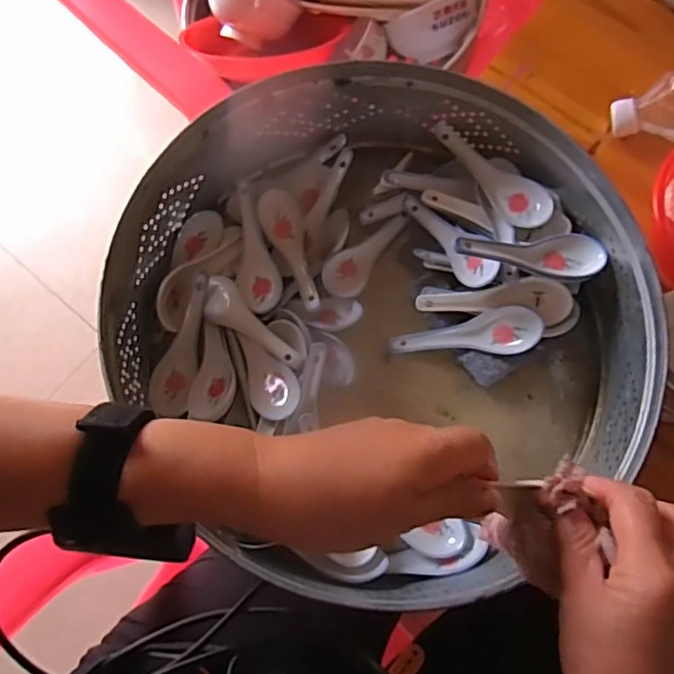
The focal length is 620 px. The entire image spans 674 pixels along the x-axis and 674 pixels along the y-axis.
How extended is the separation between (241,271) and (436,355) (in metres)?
0.18

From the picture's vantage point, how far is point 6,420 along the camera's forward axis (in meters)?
0.27

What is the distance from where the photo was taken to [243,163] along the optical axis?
56.3 cm

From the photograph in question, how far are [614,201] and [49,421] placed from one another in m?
0.41

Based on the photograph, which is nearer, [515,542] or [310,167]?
[515,542]

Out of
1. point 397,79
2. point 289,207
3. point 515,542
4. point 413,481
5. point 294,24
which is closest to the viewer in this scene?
point 413,481

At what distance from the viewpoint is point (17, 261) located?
47.16 inches

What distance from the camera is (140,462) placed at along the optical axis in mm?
275

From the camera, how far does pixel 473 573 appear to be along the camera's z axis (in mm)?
460

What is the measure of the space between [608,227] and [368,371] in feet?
0.73

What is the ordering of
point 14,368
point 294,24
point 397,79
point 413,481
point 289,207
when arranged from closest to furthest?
1. point 413,481
2. point 397,79
3. point 289,207
4. point 294,24
5. point 14,368

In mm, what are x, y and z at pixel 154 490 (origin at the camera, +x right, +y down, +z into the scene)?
(-81, 68, 275)

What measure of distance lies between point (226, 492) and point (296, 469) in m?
0.03

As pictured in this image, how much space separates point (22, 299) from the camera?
3.913 ft

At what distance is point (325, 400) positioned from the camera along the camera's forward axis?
1.760 feet

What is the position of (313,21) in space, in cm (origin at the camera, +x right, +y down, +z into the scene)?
(-2.8, -37.0, 73.2)

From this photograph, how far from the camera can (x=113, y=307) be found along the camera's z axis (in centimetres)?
45.2

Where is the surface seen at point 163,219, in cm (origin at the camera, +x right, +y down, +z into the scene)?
(-14.3, -9.7, 51.2)

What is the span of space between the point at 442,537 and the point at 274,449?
0.24m

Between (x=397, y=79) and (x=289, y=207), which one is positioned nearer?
(x=397, y=79)

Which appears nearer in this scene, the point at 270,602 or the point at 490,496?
the point at 490,496

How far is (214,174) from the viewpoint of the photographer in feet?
1.79

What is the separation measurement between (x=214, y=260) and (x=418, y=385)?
214 mm
